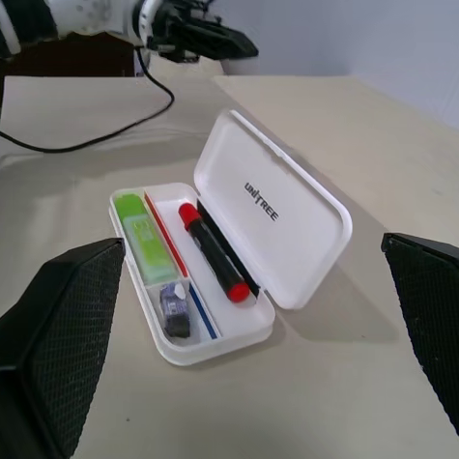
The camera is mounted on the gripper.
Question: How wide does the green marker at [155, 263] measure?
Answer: 2.4 centimetres.

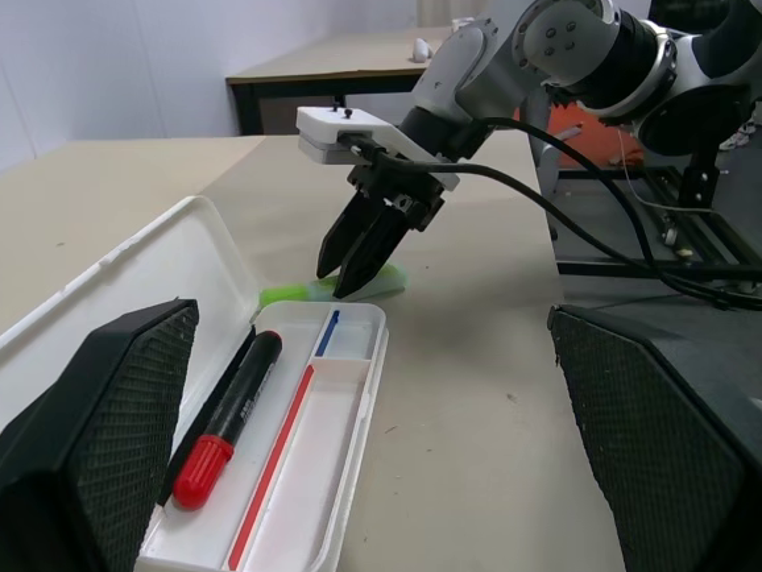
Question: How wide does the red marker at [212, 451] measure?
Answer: 1.5 centimetres.

